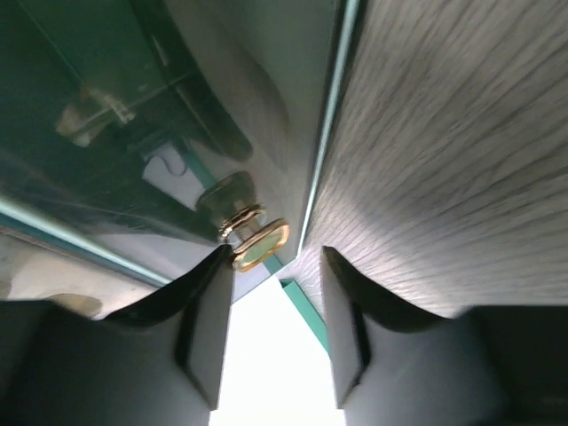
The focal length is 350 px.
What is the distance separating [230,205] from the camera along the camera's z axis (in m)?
0.13

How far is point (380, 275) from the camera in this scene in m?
0.17

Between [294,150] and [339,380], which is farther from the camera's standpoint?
[294,150]

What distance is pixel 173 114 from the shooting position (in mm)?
74

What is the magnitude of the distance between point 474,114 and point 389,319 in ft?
0.15

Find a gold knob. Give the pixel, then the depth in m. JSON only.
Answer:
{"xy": [253, 238], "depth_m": 0.141}

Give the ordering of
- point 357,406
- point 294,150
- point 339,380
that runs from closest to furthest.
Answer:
point 357,406 < point 339,380 < point 294,150

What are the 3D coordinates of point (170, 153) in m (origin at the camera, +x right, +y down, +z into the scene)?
(-0.028, -0.014, 0.084)

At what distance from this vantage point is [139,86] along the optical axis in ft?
0.21

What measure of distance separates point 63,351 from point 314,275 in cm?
29.7

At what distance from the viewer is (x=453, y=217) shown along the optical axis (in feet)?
0.32

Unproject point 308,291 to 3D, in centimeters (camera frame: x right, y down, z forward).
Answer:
(2.8, 9.6, 42.3)

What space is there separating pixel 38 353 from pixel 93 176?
0.153ft

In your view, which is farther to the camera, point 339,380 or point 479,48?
point 339,380

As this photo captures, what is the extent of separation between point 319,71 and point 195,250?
0.09 m

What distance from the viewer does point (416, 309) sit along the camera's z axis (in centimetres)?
8.1

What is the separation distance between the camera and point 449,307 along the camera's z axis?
130 mm

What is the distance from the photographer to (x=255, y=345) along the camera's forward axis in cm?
71.7
